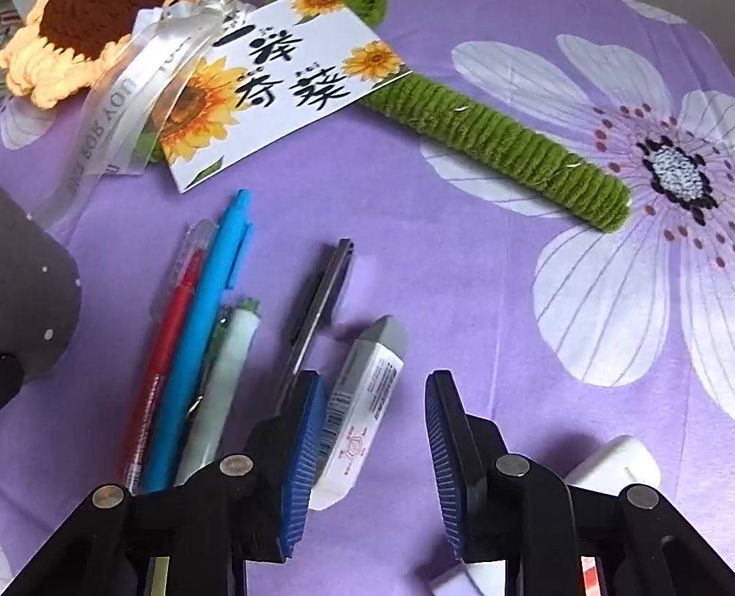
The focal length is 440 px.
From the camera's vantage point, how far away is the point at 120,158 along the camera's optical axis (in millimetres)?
168

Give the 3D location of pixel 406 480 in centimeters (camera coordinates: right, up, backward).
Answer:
(1.2, -5.9, -13.1)

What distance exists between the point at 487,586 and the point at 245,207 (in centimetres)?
16.2

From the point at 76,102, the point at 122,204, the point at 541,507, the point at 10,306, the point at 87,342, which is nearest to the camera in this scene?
the point at 541,507

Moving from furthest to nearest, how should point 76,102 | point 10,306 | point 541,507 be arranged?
point 76,102 → point 10,306 → point 541,507

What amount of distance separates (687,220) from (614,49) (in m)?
0.144

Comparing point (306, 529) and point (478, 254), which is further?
point (478, 254)

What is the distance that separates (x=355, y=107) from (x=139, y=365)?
153 millimetres

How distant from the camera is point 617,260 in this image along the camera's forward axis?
0.160 m

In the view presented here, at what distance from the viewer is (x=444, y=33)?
0.746 ft

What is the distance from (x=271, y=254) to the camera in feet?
0.551

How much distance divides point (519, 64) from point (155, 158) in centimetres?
20.1

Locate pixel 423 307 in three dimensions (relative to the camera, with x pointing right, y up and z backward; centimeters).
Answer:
(2.0, -0.4, -15.6)

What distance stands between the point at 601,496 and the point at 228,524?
0.070 metres

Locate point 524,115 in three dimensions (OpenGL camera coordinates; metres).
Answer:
(0.078, 0.090, -0.194)

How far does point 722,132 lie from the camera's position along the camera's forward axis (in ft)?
0.628

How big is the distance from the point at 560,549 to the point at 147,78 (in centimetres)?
20.1

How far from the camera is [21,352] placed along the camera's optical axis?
12.5 cm

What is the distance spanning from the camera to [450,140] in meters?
0.175

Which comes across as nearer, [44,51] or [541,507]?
[541,507]

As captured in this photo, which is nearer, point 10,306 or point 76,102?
point 10,306

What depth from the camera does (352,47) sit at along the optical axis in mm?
174

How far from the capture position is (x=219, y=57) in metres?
0.178
